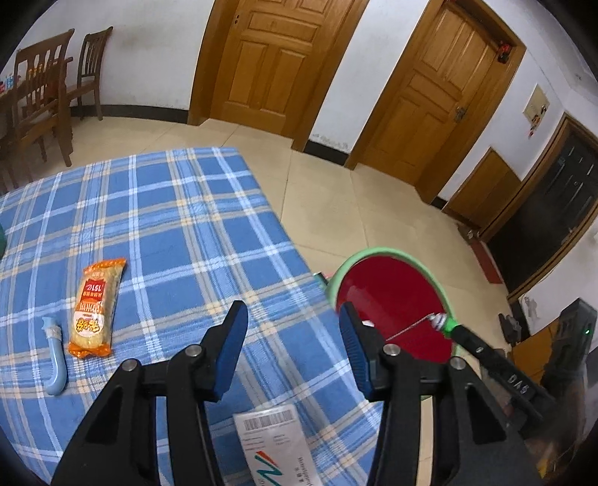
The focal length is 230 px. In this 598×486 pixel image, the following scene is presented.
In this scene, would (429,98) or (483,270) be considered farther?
(483,270)

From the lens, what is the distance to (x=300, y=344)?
8.04 inches

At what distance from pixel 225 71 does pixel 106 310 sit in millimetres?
1950

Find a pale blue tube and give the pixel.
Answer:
[55, 359]

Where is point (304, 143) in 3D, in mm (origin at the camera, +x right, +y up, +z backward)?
(60, 800, -1648)

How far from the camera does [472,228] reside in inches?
82.22

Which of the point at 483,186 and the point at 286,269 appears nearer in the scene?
the point at 286,269

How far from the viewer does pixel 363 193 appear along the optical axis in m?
1.614

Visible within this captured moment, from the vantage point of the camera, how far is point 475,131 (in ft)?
4.366

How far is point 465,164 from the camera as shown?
1.589 meters

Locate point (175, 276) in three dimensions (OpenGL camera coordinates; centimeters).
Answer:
(-12.0, -2.9, -20.6)

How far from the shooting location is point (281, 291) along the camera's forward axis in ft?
0.774

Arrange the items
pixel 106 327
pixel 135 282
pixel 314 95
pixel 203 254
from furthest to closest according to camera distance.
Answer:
pixel 314 95 > pixel 203 254 > pixel 135 282 > pixel 106 327

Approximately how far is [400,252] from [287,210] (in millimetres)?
896

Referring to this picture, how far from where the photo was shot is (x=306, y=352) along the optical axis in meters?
0.200

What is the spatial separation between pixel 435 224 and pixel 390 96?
45.48 inches

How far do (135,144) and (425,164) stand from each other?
250.6 cm

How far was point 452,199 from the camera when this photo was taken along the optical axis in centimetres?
187.8

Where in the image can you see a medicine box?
(279, 446)

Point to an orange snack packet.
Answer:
(95, 306)
